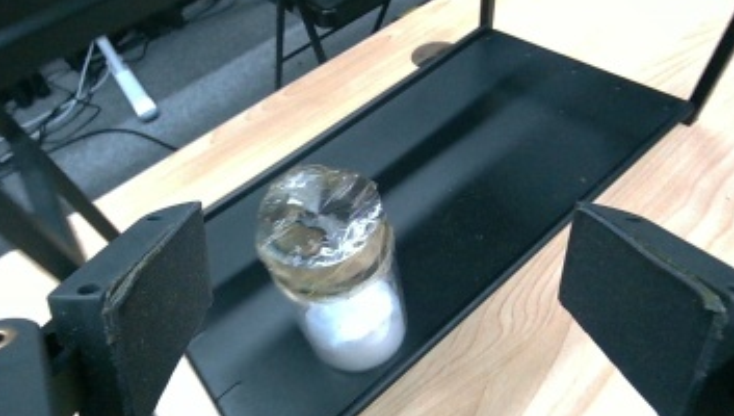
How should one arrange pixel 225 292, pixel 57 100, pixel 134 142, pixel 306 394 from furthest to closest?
pixel 57 100 → pixel 134 142 → pixel 225 292 → pixel 306 394

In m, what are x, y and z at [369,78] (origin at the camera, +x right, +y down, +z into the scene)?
(0.002, -0.131, 0.463)

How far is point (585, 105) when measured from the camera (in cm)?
37.3

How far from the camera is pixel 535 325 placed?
0.264 m

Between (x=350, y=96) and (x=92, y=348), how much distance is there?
1.322ft

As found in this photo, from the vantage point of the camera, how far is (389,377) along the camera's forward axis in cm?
24.9

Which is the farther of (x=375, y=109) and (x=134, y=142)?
(x=134, y=142)

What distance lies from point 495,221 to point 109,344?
0.271 m

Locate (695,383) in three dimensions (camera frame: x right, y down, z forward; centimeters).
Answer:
(5.0, 2.7, 7.0)

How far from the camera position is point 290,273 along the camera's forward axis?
0.177m

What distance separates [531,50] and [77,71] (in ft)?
7.430

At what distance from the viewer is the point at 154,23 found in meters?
2.160

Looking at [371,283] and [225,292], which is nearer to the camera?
[371,283]

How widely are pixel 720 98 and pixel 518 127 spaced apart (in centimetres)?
16.0

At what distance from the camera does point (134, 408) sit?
0.069 metres

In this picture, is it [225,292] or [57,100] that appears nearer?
[225,292]

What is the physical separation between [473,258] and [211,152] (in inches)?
10.43

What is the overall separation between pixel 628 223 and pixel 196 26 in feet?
8.211

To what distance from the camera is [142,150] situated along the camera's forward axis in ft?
5.281

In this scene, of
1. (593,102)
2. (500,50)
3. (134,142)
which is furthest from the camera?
(134,142)

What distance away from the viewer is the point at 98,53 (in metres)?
2.092

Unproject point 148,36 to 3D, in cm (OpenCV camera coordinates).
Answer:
(-106.0, -83.1, 217.1)

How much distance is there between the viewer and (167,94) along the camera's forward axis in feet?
6.030
